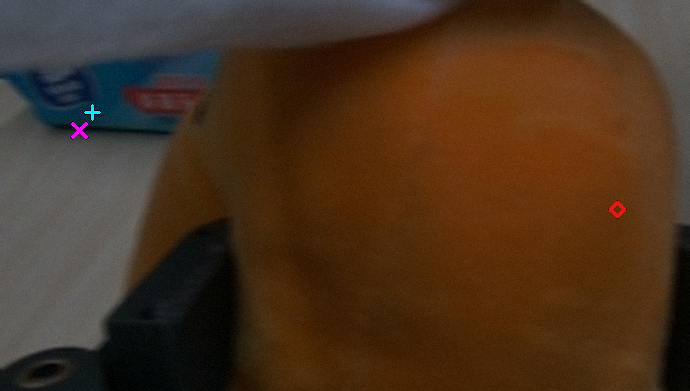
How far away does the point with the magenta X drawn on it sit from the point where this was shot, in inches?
11.6
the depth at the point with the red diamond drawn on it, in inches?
2.5
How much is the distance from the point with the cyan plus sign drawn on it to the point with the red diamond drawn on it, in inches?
10.4
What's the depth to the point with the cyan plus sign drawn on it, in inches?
10.9
